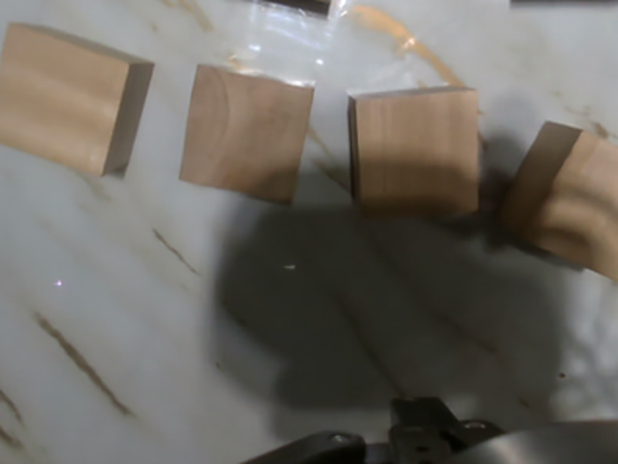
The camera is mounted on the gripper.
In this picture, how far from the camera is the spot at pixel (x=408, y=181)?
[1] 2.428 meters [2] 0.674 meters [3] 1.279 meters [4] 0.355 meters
4
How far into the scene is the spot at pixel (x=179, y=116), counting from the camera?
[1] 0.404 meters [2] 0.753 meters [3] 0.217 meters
1
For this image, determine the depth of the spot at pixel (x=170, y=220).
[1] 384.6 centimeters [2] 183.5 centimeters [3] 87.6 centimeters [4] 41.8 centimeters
4
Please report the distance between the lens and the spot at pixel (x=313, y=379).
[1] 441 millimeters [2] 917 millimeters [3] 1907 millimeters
1
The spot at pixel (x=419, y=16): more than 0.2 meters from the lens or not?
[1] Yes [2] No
1
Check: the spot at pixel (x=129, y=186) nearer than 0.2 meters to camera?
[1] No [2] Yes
1
